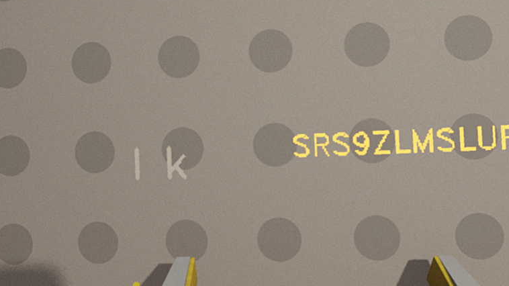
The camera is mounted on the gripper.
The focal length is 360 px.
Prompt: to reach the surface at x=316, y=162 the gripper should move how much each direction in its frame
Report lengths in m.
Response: 0.003 m to the right, 0.023 m up and 0.022 m forward

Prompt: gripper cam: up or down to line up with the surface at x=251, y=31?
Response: up

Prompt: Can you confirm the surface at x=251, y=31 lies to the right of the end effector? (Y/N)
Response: N

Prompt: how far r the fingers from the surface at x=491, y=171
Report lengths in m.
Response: 0.063 m

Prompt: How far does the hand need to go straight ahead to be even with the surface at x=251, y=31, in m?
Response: 0.045 m

